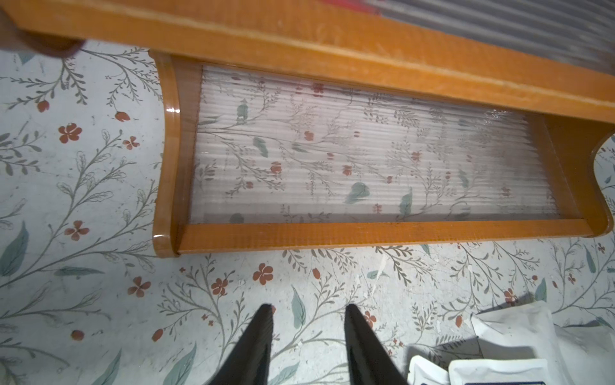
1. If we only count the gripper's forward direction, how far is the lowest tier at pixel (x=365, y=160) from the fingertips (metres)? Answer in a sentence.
The axial distance from the jaws to the lowest tier at pixel (x=365, y=160) is 0.172 metres.
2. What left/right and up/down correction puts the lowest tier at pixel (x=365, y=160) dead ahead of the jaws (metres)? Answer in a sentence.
In its own frame, the gripper should go toward the lowest tier at pixel (x=365, y=160) by 0.067 metres right and 0.007 metres up.
